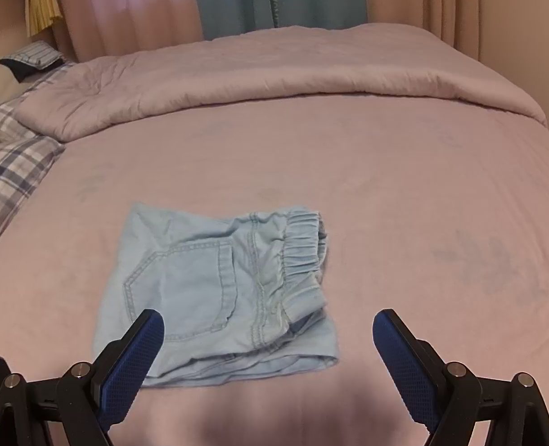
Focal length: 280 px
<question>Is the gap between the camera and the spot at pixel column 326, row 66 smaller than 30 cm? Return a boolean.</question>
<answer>false</answer>
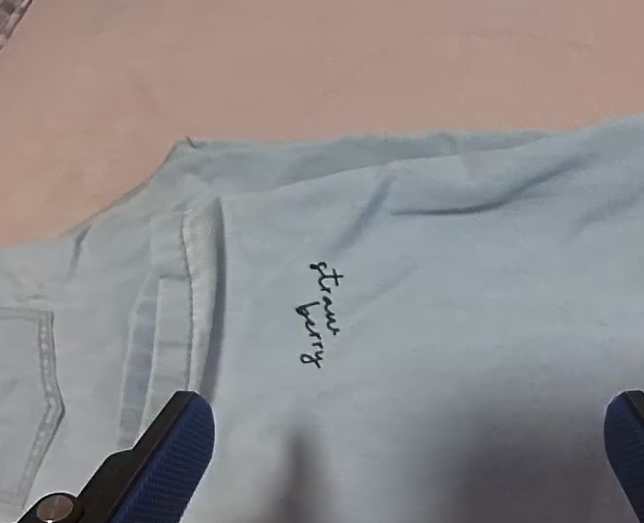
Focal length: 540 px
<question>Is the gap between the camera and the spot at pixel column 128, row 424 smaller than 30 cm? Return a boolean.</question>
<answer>true</answer>
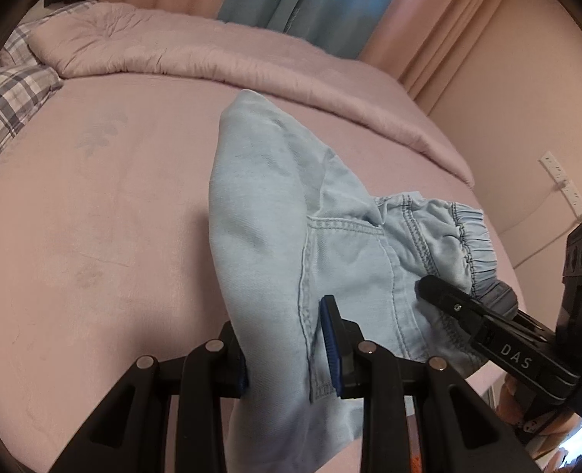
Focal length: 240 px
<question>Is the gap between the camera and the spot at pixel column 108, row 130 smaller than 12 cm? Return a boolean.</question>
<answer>false</answer>
